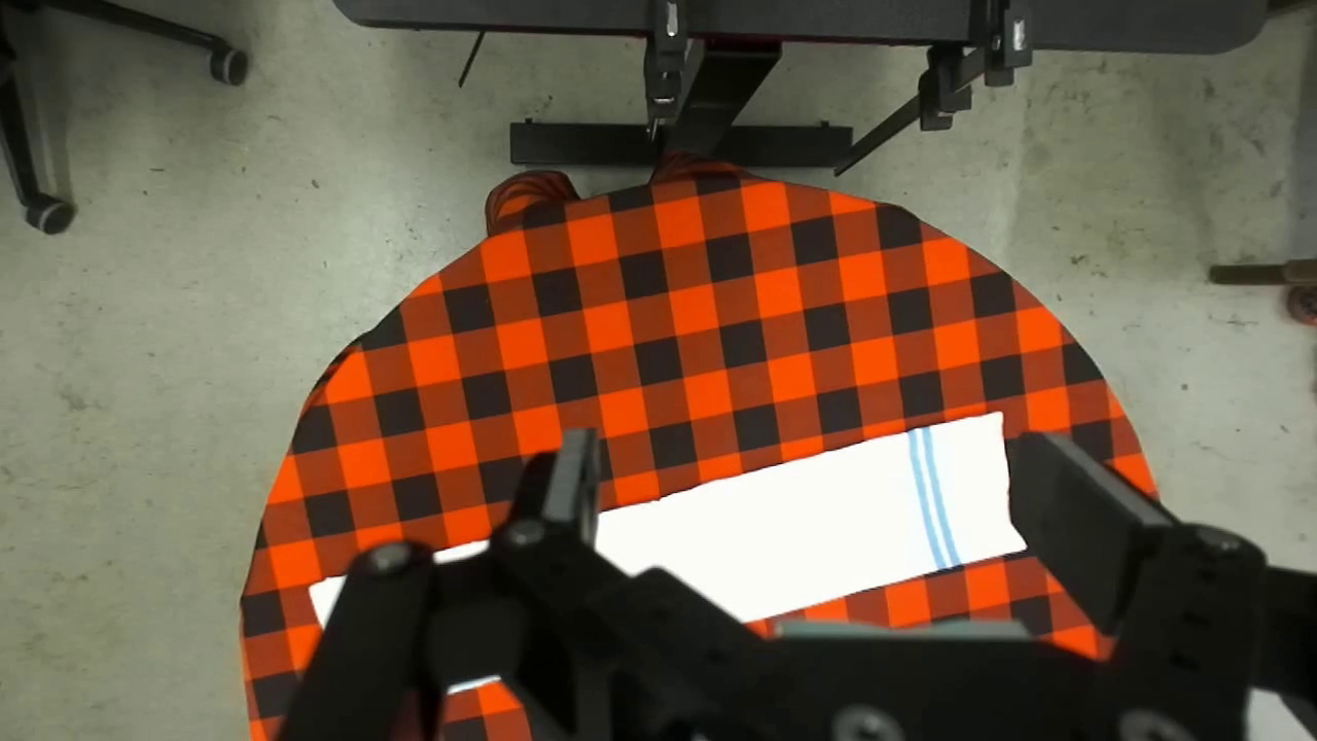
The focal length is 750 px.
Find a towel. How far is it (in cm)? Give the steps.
Pixel: (813, 516)
Endpoints: (793, 461), (829, 600)
Span in pixels = sqrt((829 - 793)^2 + (600 - 461)^2) = 144 px
Physical span ≈ 14.4 cm
Depth = focal length * physical span / span in pixels = 750 * 14.4 / 144 = 75.0 cm
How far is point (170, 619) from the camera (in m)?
1.519
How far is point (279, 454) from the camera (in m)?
1.496
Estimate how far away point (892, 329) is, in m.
0.728
